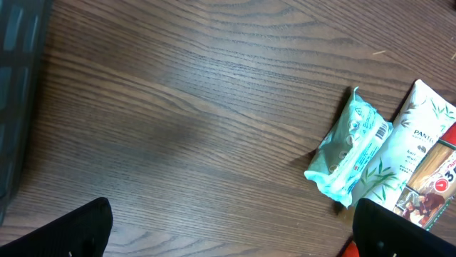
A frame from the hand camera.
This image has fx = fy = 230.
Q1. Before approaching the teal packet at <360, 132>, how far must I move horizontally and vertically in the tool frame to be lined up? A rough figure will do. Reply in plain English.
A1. To center the teal packet at <360, 132> on the tool axis, the gripper moves 15 cm to the right and 5 cm down.

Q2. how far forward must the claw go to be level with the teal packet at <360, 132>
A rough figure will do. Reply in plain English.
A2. The gripper's remaining advance to be level with the teal packet at <360, 132> is 16 cm.

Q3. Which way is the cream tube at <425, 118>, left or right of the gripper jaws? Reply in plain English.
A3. Measured against the claw, the cream tube at <425, 118> lies right.

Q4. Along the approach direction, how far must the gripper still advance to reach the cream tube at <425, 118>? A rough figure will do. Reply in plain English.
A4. The remaining forward travel before the fingers are even with the cream tube at <425, 118> is 19 cm.

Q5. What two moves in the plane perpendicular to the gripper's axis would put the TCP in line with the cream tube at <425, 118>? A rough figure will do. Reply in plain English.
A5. To line the gripper up with the cream tube at <425, 118> in its own frame, it should move 25 cm to the right and 4 cm down.

